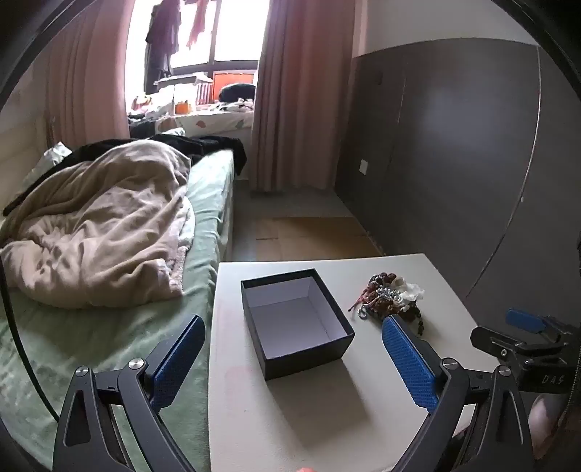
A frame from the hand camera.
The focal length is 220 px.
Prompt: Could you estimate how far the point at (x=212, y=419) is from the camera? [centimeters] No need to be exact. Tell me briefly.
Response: Relative to the camera, the point at (x=212, y=419) sits at a depth of 18 centimeters.

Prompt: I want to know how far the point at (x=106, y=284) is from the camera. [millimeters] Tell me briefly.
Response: From the lens, the point at (x=106, y=284) is about 242 millimeters away.

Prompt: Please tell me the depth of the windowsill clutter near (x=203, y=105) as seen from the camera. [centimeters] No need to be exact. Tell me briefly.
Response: The camera is separated from the windowsill clutter near (x=203, y=105) by 173 centimeters.

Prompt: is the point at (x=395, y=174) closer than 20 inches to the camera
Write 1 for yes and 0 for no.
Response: 0

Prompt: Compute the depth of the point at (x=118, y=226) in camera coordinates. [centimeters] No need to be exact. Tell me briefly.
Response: Measured from the camera, the point at (x=118, y=226) is 33 centimeters away.

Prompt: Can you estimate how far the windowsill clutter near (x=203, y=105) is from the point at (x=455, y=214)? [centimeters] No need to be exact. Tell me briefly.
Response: The distance separating the point at (x=455, y=214) and the windowsill clutter near (x=203, y=105) is roughly 223 centimeters.

